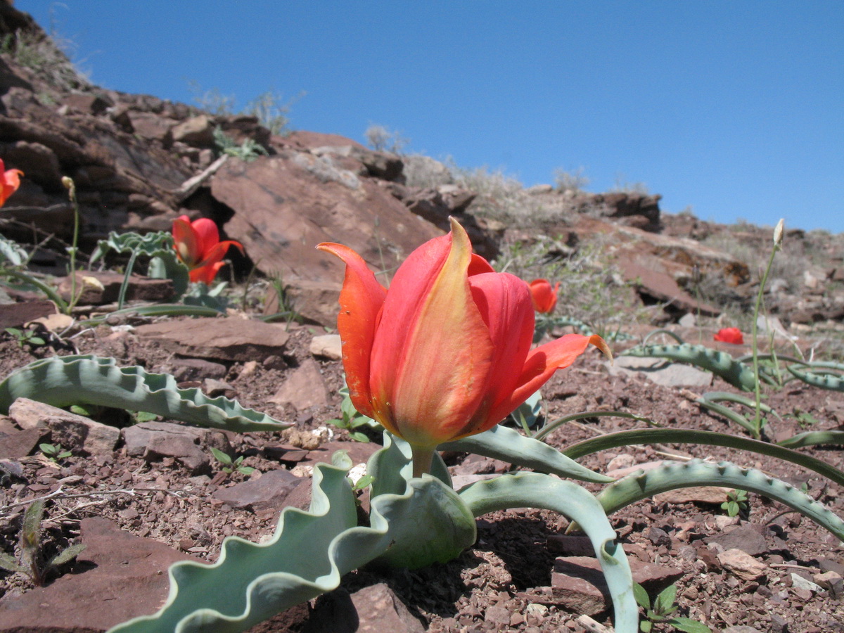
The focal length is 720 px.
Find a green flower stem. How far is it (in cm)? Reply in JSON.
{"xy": [754, 338], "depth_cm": 41.7}
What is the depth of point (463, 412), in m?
0.257
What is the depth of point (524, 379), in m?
0.272
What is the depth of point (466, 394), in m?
0.255
